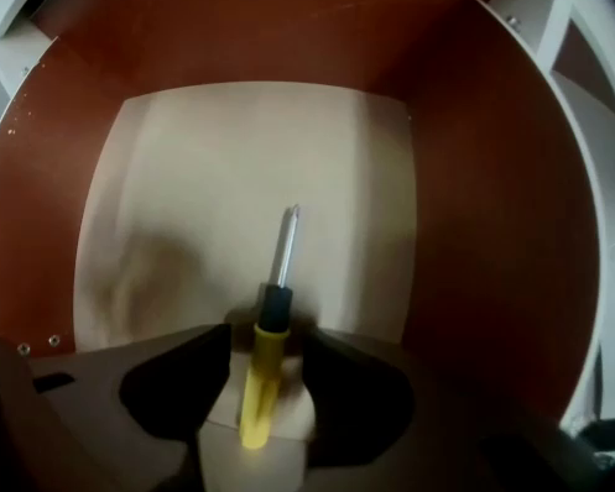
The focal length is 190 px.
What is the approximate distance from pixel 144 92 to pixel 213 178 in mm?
138

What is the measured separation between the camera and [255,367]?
0.10 metres

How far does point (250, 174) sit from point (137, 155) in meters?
0.10

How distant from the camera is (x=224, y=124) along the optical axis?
113 mm

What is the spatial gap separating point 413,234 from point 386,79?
4.58 inches

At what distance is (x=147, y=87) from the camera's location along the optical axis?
10.0 centimetres

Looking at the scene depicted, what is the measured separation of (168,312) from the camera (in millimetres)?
103

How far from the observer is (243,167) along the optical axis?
0.11 meters

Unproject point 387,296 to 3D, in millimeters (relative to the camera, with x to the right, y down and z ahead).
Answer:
(52, 32, 118)

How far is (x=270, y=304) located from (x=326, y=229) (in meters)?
0.06

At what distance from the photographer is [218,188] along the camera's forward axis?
0.11 m

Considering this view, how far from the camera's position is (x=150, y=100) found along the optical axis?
107mm

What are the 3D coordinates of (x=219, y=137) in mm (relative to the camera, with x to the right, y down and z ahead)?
(-61, -79, 112)

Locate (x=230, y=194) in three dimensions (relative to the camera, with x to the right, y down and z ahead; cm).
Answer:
(-4.9, -3.3, 11.1)

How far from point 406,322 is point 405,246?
50 mm

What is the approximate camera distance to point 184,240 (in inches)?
4.20

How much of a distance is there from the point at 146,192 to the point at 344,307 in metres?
0.16

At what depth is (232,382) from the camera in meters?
0.10
